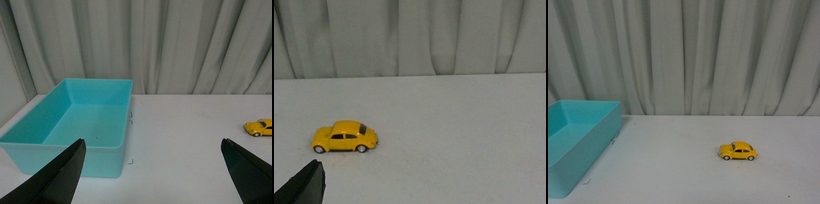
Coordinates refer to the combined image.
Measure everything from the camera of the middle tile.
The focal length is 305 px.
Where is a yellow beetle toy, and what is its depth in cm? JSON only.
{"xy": [344, 138], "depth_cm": 46.1}
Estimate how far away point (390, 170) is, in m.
0.455
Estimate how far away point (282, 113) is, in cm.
59.4
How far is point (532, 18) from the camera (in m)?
0.603
